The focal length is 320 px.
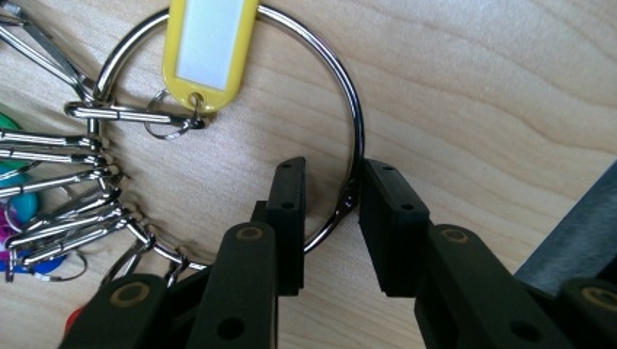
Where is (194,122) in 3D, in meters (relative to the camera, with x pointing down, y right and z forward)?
(-0.015, -0.033, 0.093)

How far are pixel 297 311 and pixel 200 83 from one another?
0.311 feet

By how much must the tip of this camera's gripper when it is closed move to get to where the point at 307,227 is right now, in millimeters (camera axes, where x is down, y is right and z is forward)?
(13, -9, 3)

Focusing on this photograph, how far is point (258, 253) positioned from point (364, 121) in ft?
0.192

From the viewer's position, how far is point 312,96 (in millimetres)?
98

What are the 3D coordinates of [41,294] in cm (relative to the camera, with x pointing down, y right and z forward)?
(4.7, -10.5, 12.4)

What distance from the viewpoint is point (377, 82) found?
0.098 metres

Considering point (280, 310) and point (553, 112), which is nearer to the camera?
point (553, 112)

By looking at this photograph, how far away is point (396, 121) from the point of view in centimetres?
10.2

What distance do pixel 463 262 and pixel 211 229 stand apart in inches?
3.32

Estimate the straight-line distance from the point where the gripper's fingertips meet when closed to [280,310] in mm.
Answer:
56

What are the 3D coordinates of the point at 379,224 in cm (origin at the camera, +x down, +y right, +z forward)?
(1.2, 1.7, 7.8)

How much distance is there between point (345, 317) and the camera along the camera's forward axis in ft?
0.428

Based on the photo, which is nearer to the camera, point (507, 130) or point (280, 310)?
point (507, 130)

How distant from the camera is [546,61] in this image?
9.7cm

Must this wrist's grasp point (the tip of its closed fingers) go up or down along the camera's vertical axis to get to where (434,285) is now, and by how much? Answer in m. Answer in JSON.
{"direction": "down", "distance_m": 0.016}

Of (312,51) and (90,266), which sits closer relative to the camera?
(312,51)

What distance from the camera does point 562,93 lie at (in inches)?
3.95

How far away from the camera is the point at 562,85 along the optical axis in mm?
99

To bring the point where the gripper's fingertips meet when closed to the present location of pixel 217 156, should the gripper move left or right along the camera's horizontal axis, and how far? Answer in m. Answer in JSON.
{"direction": "left", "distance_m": 0.039}

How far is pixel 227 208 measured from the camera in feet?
0.366

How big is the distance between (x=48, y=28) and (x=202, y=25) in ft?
0.154

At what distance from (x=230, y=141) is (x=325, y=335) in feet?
0.299

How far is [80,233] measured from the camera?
10.5 cm
